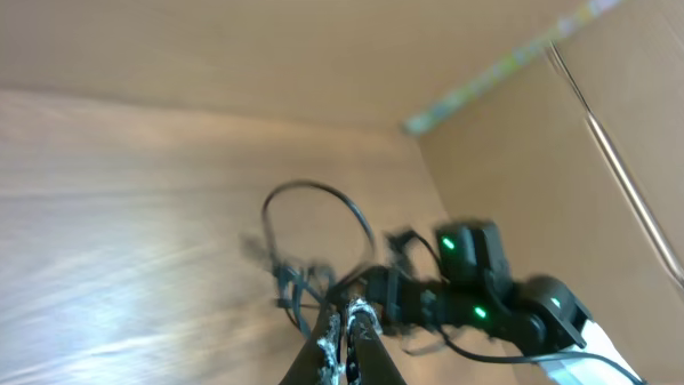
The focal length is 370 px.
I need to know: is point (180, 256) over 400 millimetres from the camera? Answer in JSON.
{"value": true}
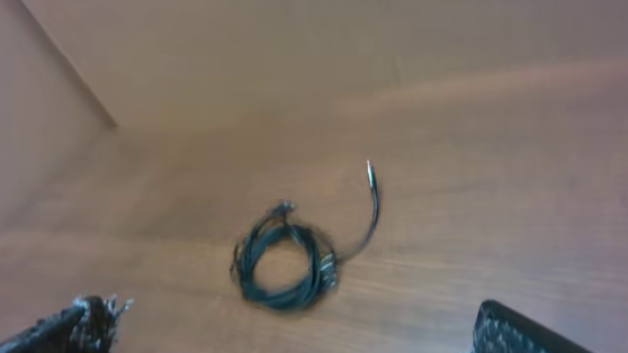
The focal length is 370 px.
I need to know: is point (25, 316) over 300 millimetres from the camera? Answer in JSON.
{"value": true}
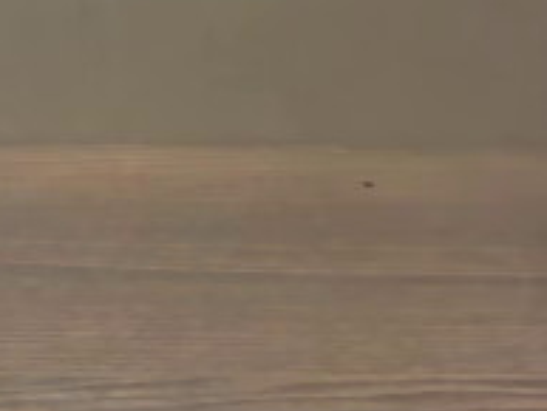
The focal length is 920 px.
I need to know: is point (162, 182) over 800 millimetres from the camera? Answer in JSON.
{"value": false}
